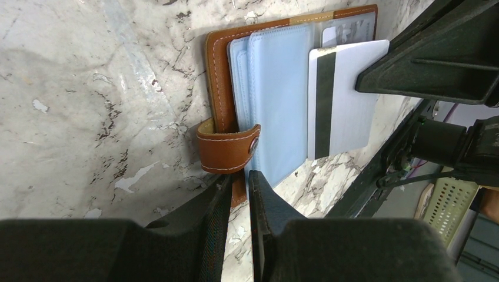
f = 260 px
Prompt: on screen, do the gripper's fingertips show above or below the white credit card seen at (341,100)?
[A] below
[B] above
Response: [A]

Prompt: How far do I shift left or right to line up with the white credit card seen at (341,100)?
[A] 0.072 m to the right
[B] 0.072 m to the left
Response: [A]

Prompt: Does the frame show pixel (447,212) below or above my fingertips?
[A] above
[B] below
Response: [B]

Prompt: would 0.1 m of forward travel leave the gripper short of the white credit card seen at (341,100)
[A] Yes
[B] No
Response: [B]

